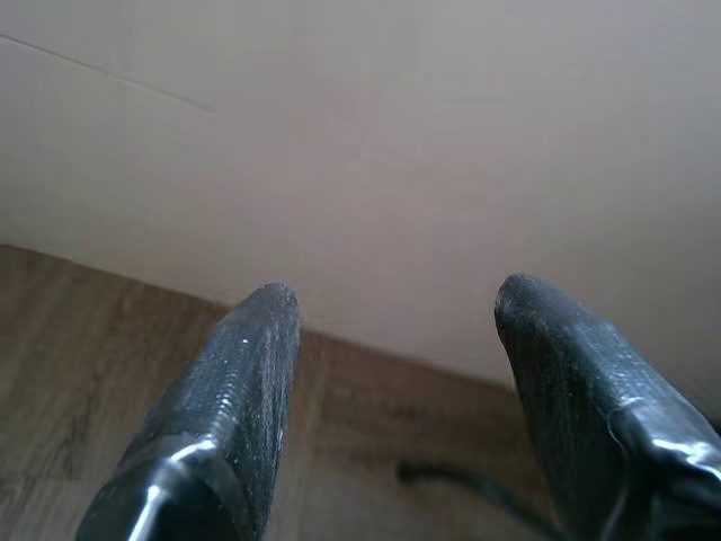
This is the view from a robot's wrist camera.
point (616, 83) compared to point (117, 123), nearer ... point (616, 83)
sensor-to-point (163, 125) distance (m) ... 0.41
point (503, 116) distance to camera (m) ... 0.35
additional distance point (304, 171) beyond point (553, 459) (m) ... 0.37
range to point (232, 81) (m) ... 0.36
